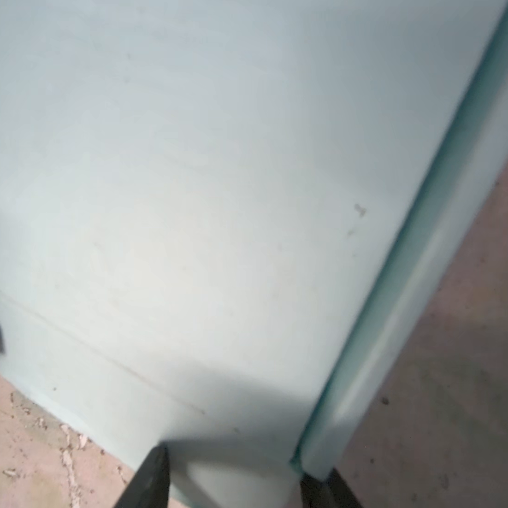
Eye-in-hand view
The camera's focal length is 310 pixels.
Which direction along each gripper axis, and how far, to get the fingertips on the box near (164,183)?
13 mm left, 75 mm up, 8 mm forward
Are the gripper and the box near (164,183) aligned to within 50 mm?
no
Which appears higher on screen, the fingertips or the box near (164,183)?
the box near (164,183)
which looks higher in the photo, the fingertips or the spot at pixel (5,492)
the fingertips
